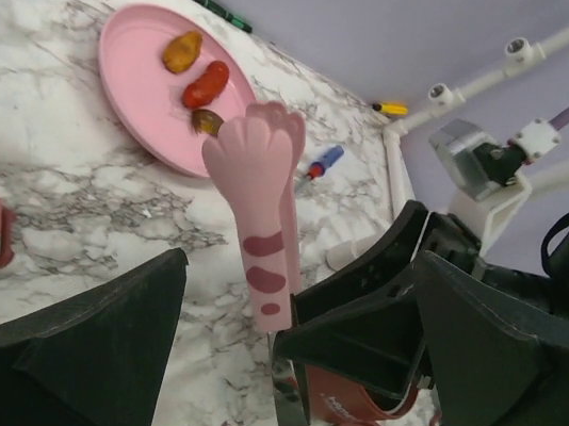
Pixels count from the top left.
- Drag the pink plate @ (142, 91) horizontally toward the nearest side edge of the frame. Which of its sides is at the front, left or right?
- Left.
- From the middle of the image, which direction, right or left, should a sideways sweep go so that it meets the pink plate @ (142, 91) on its way to the border?
- Left.
